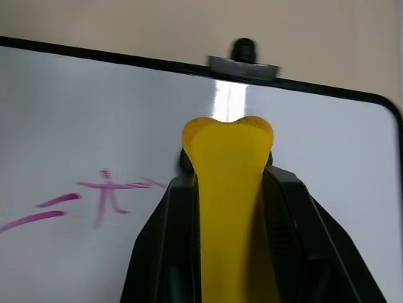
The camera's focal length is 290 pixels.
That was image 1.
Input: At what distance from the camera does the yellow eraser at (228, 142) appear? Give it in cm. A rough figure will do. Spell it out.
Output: nine centimetres
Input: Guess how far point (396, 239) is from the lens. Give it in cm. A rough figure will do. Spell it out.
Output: twelve centimetres
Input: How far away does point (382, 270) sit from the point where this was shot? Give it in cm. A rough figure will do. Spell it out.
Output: eleven centimetres
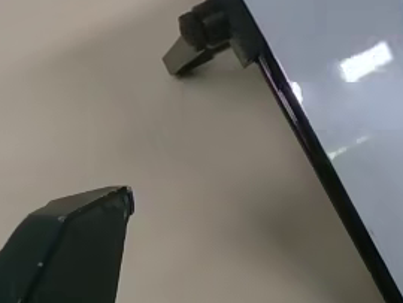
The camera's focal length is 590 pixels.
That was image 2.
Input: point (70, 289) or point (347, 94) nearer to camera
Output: point (70, 289)
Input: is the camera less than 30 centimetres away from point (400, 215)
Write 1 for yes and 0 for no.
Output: 1
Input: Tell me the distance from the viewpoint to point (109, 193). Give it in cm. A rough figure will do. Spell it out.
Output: ten centimetres
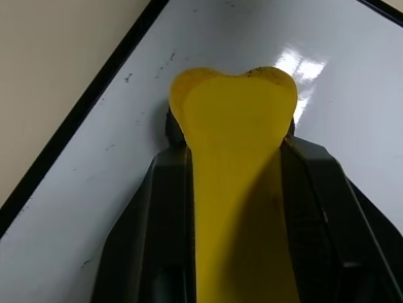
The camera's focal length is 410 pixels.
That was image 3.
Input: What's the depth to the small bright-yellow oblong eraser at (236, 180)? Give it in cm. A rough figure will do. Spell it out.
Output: nine centimetres
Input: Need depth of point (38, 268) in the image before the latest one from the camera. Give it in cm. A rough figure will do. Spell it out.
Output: seven centimetres
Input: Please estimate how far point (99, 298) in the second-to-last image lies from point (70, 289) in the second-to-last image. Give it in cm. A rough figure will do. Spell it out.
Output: one centimetre
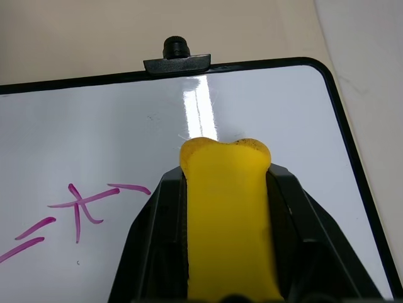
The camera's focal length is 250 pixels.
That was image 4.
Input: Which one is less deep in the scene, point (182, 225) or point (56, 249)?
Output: point (182, 225)
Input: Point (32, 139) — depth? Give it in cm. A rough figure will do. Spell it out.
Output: eleven centimetres
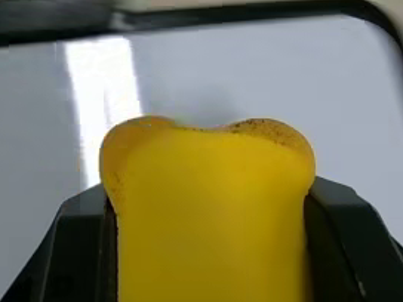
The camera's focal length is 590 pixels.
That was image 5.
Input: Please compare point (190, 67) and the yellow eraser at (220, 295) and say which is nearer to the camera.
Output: the yellow eraser at (220, 295)
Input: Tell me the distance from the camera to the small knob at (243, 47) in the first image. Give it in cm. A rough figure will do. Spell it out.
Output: thirteen centimetres
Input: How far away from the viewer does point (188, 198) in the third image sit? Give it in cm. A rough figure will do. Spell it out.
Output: eight centimetres
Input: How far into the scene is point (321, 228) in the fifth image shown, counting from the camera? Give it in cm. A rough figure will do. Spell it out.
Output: eight centimetres
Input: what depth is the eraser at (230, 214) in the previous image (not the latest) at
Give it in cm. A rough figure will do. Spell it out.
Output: seven centimetres
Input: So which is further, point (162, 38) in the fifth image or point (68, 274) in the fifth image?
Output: point (162, 38) in the fifth image
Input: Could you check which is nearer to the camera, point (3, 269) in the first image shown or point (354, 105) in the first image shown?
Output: point (3, 269) in the first image shown
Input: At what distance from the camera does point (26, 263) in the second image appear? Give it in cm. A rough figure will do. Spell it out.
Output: seven centimetres
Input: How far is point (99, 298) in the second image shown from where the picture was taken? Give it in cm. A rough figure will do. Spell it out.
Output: nine centimetres
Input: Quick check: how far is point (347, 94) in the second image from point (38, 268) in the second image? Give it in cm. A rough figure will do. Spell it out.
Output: thirteen centimetres
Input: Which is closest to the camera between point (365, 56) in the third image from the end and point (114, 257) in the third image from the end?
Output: point (114, 257) in the third image from the end
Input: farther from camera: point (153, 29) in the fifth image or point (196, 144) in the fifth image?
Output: point (153, 29) in the fifth image
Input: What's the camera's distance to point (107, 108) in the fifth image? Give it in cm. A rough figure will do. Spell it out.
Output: eleven centimetres
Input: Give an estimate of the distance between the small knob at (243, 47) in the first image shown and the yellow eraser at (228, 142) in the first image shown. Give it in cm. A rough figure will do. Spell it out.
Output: six centimetres
